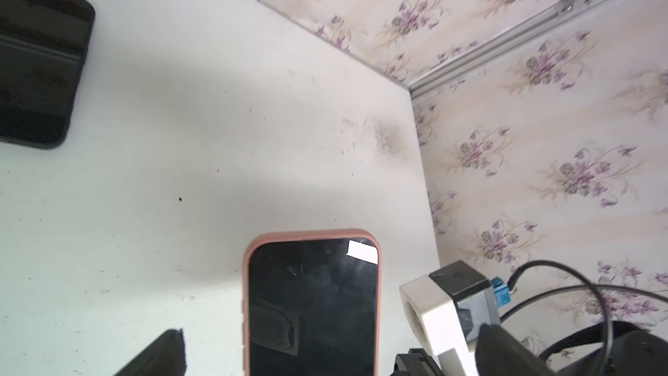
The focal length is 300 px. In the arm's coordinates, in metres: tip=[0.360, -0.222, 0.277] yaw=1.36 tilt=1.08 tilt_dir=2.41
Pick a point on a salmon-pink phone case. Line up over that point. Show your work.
Salmon-pink phone case: pixel (344, 233)
Spot straight below the gripper: (126, 325)
Error right in the image ≈ 0.042 m
Error up in the image ≈ 0.045 m
Image right, in the arm's axes = (cos(yaw), sin(yaw)) = (cos(1.36), sin(1.36)) = (0.209, 0.978)
Image up, in the arm's axes = (-sin(yaw), cos(yaw)) = (-0.978, 0.209)
Move = error right × image right + error up × image up = 0.042 × (0.209, 0.978) + 0.045 × (-0.978, 0.209) = (-0.035, 0.050) m
Goal = tip + move = (0.360, -0.222) + (-0.035, 0.050) = (0.325, -0.172) m
Length of the move = √((-0.035)² + 0.050²) = 0.061 m
Lined up before the move (within 0.02 m)? 0.061 ≥ 0.02, so no
